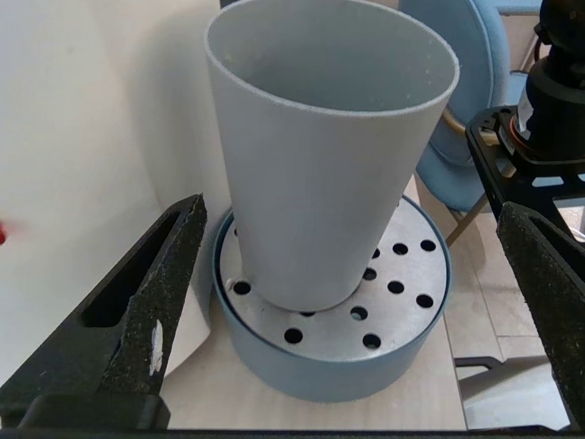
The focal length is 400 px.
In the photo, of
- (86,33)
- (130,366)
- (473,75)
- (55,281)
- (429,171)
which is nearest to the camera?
(130,366)

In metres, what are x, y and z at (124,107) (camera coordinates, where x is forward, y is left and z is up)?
(0.121, 0.050, 0.033)

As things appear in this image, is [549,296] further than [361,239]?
No

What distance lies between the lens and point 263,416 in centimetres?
20.2

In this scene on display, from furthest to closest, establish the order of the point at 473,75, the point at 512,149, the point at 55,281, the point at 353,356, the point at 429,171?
the point at 429,171 > the point at 473,75 > the point at 512,149 > the point at 353,356 > the point at 55,281

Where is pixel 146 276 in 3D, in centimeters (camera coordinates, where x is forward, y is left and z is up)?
(9.5, 3.4, -1.3)

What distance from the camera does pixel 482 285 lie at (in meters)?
1.098

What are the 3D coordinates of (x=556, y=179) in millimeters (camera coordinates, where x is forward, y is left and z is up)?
(380, -266, 40)

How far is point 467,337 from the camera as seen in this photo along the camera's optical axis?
99.2 cm

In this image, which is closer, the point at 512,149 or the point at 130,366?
the point at 130,366

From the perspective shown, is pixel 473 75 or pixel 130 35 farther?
pixel 473 75

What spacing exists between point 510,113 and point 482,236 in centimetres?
87.4

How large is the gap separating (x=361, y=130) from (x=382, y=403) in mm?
158

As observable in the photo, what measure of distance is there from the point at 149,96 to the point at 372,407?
0.180m

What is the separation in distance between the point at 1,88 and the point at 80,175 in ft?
0.097

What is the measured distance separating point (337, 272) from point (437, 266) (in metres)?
0.065

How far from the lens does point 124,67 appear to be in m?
0.117

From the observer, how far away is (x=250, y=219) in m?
0.153

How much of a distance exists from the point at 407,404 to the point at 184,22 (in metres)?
0.205

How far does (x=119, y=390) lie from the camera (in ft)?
0.243

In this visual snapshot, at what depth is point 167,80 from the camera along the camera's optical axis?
0.459ft

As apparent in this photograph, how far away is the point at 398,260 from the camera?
0.667ft

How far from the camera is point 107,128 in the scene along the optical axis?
0.389 ft
